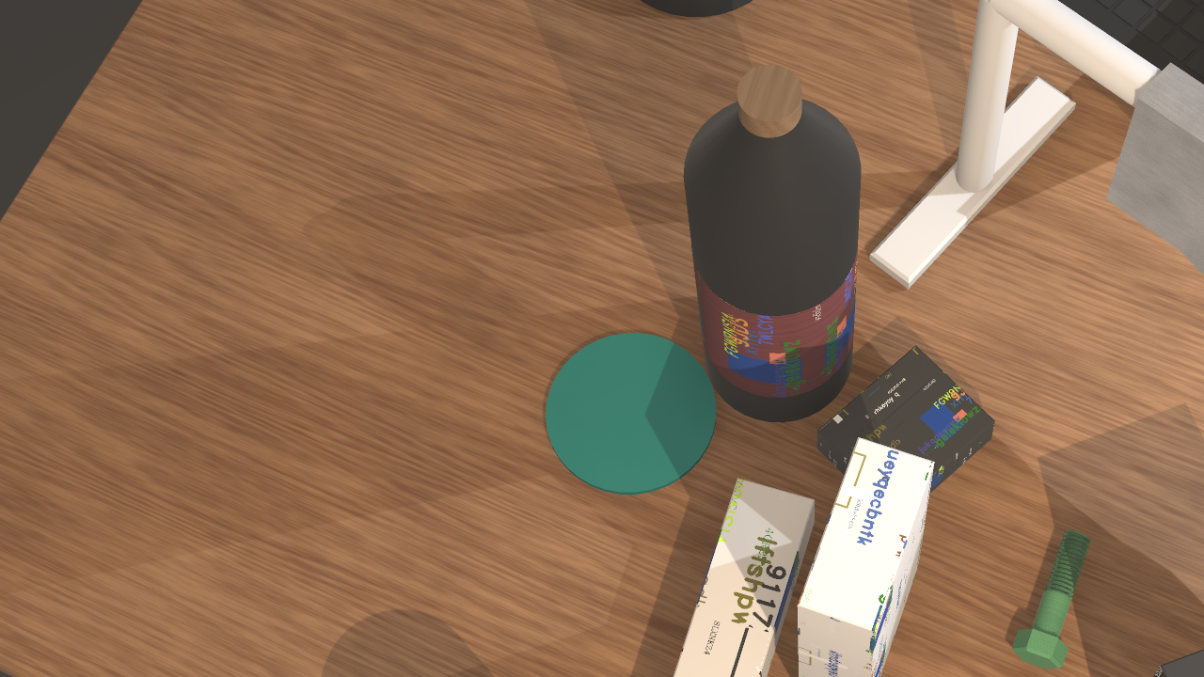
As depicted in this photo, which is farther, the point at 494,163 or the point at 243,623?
the point at 494,163

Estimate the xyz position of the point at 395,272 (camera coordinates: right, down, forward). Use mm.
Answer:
(-127, -41, 1312)

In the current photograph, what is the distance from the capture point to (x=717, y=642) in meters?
1.160

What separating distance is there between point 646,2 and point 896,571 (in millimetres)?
484

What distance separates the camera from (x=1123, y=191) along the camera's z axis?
1.130 metres

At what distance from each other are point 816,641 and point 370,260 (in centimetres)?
40.5

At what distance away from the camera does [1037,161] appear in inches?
51.30

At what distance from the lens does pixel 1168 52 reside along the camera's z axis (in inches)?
51.57

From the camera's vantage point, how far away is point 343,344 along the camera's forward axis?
1296 mm

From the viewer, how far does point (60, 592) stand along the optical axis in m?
1.249

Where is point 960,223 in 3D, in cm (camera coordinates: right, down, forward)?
(21.6, -6.9, 127.9)

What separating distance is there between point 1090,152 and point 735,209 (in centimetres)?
36.4

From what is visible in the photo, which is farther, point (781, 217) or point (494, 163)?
point (494, 163)

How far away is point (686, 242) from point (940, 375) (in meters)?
0.183

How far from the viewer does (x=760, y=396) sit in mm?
1217

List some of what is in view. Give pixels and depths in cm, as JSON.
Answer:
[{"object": "bolt", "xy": [1053, 606], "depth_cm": 117.2}]

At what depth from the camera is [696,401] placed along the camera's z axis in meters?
1.256
